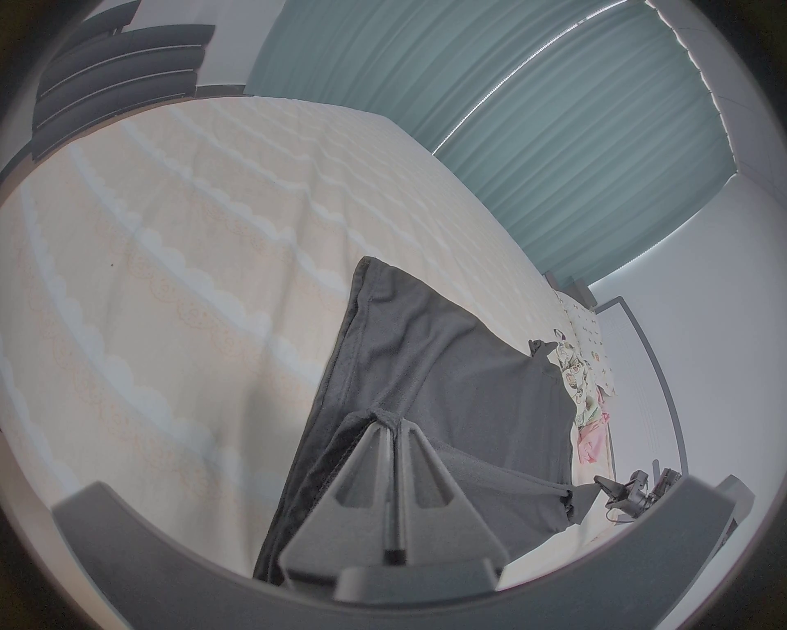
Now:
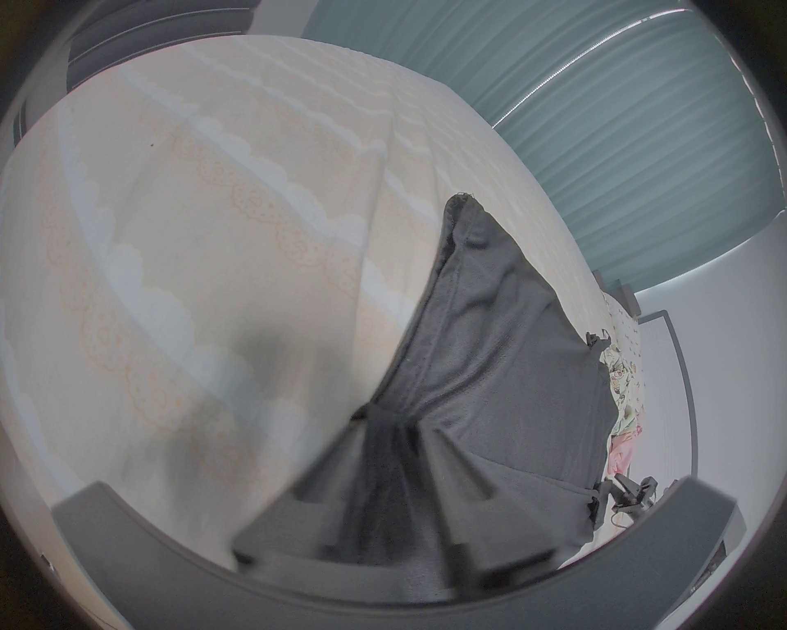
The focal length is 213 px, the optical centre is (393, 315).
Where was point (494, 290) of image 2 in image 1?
[399, 337]
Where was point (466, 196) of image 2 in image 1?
[369, 259]
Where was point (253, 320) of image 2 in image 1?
[205, 399]
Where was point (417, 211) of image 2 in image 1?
[324, 285]
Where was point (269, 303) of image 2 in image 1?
[213, 387]
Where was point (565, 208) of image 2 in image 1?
[510, 219]
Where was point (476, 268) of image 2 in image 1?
[380, 322]
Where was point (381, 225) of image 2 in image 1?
[290, 308]
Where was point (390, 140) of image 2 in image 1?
[305, 214]
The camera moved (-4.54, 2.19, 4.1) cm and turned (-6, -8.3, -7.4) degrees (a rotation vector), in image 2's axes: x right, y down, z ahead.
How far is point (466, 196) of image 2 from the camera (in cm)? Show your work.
Match in image 1: (369, 259)
Lens distortion: too large to triangulate
Estimated depth ≈ 16.7 cm
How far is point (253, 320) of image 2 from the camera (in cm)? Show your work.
Match in image 1: (205, 399)
Lens distortion: too large to triangulate
Estimated depth ≈ 6.7 cm
